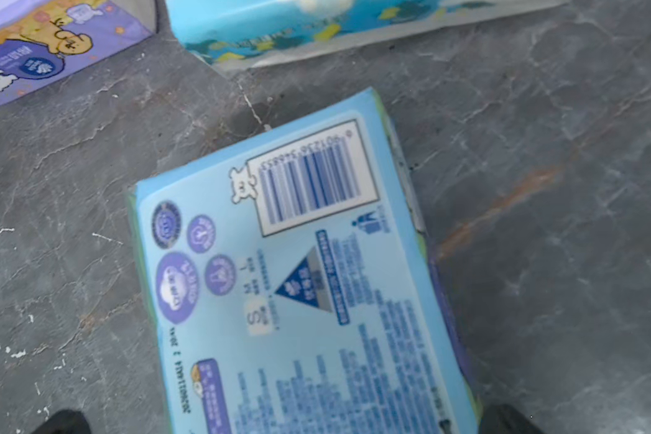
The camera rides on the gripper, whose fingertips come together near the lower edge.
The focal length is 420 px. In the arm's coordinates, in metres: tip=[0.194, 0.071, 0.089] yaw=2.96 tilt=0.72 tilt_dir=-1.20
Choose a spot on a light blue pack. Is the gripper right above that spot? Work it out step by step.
Light blue pack: at (323, 403)
Where the gripper would land: (324, 393)
Error right in the image: about -0.001 m
Error up in the image: about -0.002 m
Image right, in the arm's axes = (cos(yaw), sin(yaw)) = (cos(2.96), sin(2.96)) = (-0.984, 0.181)
Image up, in the arm's axes = (-sin(yaw), cos(yaw)) = (-0.181, -0.984)
Move = error right * image right + error up * image up = -0.001 * (-0.984, 0.181) + (-0.002) * (-0.181, -0.984) = (0.001, 0.002) m
Goal = tip + move = (0.194, 0.071) + (0.001, 0.002) = (0.195, 0.073) m
Length of the move = sqrt(0.001^2 + 0.002^2) = 0.002 m
Lined up (within 0.02 m)? 0.002 < 0.02, so yes
